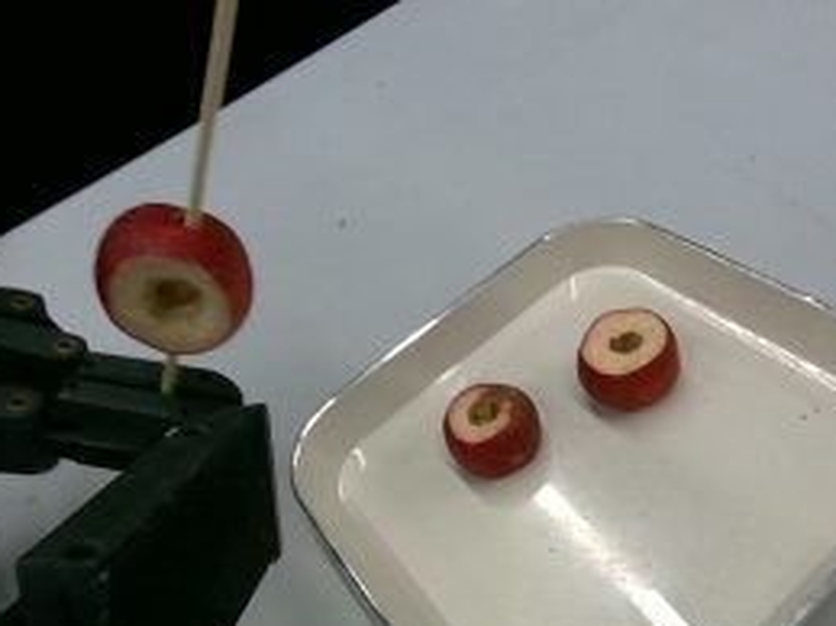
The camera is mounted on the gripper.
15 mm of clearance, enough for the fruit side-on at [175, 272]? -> no
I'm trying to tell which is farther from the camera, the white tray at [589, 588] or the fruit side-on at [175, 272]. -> the white tray
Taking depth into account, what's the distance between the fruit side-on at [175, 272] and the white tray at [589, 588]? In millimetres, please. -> 125 mm
